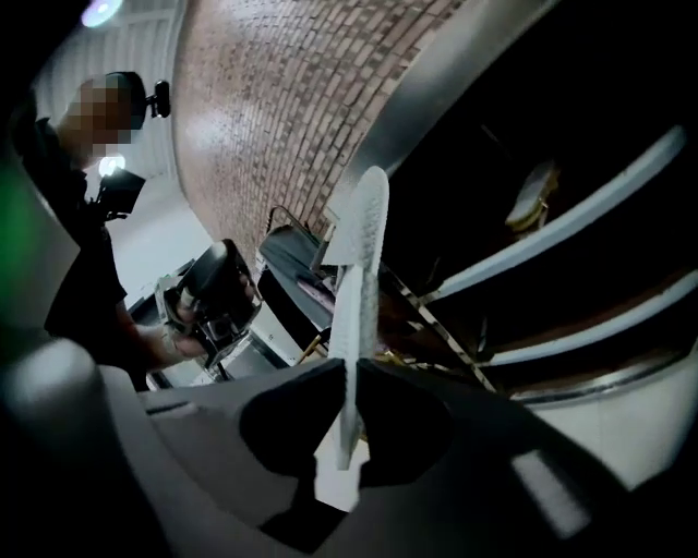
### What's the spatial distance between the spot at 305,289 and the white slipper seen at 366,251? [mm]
643 mm

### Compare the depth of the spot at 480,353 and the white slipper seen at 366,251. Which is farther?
the spot at 480,353

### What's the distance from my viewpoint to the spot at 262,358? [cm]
273.2 cm

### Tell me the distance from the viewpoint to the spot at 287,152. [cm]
80.6 cm

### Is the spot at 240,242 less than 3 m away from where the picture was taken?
yes

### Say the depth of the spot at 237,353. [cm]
252.6 cm

